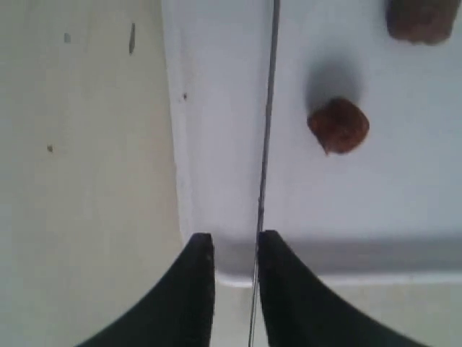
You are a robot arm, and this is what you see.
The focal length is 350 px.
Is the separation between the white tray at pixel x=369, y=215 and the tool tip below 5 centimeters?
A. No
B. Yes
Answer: A
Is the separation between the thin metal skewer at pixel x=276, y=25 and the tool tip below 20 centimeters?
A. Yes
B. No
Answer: A
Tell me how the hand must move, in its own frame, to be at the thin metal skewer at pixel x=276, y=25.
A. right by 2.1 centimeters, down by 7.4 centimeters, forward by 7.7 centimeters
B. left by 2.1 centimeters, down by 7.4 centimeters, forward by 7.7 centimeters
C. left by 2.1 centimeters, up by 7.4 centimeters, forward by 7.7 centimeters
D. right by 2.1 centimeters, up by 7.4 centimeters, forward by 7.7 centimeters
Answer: D
